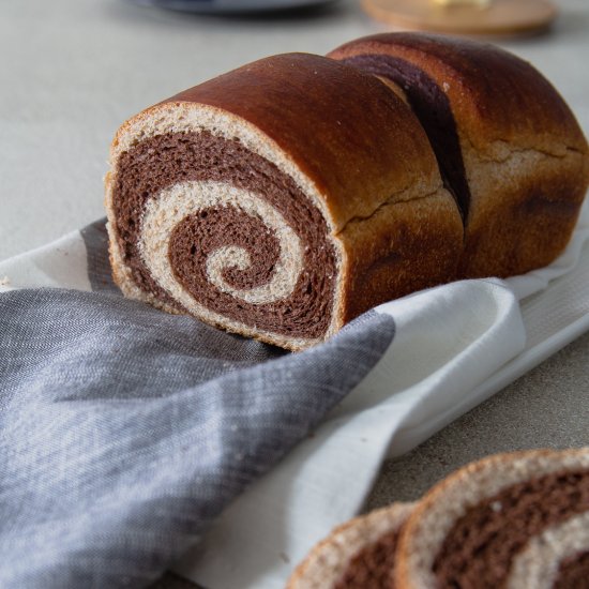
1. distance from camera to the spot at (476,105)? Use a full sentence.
The spot at (476,105) sits 69.4 cm from the camera.
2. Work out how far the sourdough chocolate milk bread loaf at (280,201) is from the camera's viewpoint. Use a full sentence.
The distance from the camera to the sourdough chocolate milk bread loaf at (280,201) is 64.3 cm.
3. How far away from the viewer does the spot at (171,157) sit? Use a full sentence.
Measured from the camera, the spot at (171,157) is 67.4 cm away.
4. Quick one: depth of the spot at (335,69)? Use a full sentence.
The camera sees the spot at (335,69) at a depth of 67.5 cm.
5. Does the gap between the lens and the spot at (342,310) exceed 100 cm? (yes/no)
No.
